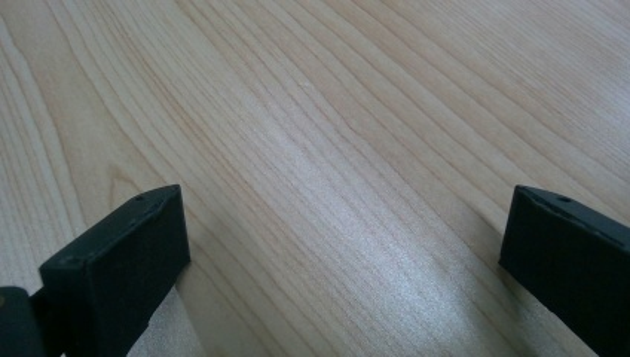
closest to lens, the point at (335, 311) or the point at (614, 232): The point at (614, 232)
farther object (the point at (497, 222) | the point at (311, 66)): The point at (311, 66)
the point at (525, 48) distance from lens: 13.4 cm
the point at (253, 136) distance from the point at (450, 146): 7.0 cm
